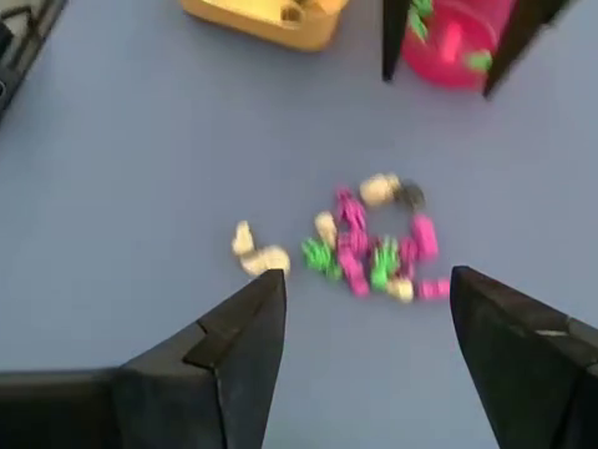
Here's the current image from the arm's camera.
Along the viewing direction, how far away is pixel (107, 356) in cm? -> 28.4
Check whether the distance from the camera to pixel (77, 129) exceeds 20 centimeters. Return a boolean. -> True
How far back from the lens is pixel (309, 206) in cm? -> 31.7
Say how far pixel (309, 206) is from pixel (118, 208). Report lengths in cm. -> 14.2
